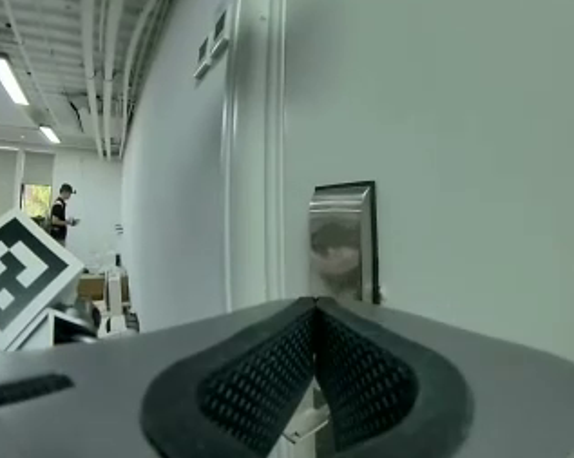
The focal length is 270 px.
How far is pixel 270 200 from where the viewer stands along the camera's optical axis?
31.4cm

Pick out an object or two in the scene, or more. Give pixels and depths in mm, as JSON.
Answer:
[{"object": "plate", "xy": [343, 241], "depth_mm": 214}]

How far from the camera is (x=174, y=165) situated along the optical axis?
76.5 cm

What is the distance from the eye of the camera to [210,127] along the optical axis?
1.629ft

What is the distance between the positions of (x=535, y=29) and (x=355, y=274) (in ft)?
0.66

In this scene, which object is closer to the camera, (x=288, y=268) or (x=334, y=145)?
(x=334, y=145)

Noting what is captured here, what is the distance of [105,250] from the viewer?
4.25 meters

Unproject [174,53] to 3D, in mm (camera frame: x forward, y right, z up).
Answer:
(917, -470, 673)

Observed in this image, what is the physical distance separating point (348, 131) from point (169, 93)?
962 mm

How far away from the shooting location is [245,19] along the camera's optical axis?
0.33 m

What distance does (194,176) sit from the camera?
580 mm

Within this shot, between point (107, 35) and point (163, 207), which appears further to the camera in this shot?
point (107, 35)

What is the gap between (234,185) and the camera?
1.152 ft

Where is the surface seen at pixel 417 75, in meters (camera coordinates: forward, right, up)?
(0.154, 0.089, 0.104)

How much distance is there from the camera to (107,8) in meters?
1.12

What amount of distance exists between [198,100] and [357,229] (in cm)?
54.7

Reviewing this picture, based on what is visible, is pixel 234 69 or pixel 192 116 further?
pixel 192 116

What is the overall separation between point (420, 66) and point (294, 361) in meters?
0.19
